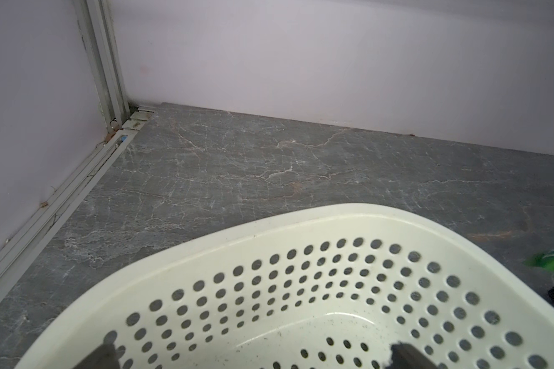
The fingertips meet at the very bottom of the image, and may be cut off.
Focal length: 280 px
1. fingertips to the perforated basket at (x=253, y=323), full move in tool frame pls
0.2 centimetres to the right, then 6.9 centimetres down, then 7.3 centimetres forward
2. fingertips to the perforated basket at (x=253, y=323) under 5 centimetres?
nope
